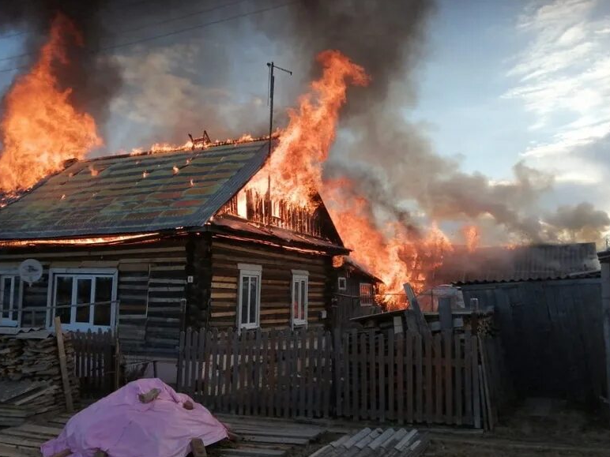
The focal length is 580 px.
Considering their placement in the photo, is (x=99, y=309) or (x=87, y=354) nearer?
(x=87, y=354)

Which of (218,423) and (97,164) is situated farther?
(97,164)

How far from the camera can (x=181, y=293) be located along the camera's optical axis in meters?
13.9

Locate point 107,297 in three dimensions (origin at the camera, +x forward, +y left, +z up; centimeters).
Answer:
(1499, 514, -178)

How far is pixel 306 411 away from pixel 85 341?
490 cm

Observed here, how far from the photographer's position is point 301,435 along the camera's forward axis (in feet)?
27.1

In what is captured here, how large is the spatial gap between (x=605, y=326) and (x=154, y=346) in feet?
31.8

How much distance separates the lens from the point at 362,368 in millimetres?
9315

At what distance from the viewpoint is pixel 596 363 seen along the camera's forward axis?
1119 centimetres

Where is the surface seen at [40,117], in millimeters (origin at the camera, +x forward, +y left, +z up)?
(21255, 9804, 4131)

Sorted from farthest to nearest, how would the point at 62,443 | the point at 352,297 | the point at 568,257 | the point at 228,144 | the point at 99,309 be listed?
the point at 568,257
the point at 352,297
the point at 228,144
the point at 99,309
the point at 62,443

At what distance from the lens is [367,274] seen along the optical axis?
26.9 meters

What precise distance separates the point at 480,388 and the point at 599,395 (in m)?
3.57

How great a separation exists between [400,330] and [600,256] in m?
3.52

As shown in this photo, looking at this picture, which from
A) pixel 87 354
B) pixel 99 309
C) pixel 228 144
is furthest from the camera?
pixel 228 144

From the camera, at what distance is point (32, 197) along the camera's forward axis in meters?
19.1

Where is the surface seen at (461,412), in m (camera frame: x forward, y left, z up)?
(8.73, -2.33, -2.74)

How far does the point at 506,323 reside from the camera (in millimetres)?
12413

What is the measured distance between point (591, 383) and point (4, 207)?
17.3 m

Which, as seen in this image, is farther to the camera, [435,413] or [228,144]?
[228,144]

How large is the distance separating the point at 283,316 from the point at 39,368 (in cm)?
846

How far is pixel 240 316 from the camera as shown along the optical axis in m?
15.0

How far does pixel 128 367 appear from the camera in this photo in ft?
43.5
